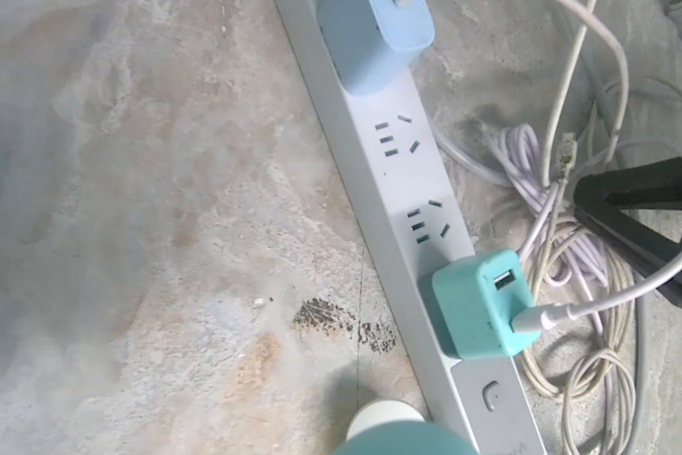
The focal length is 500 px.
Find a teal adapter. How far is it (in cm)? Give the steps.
Location: (481, 285)
Edges: (468, 257), (505, 356)
Apparent span = √((505 − 468)² + (356 − 257)²) = 106 px
Physical span ≈ 4.2 cm
Distance from the camera = focal length × physical span ÷ apparent span = 500 × 4.2 ÷ 106 = 19.8 cm
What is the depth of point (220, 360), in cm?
22.0
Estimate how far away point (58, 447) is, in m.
0.189
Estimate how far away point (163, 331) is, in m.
0.210
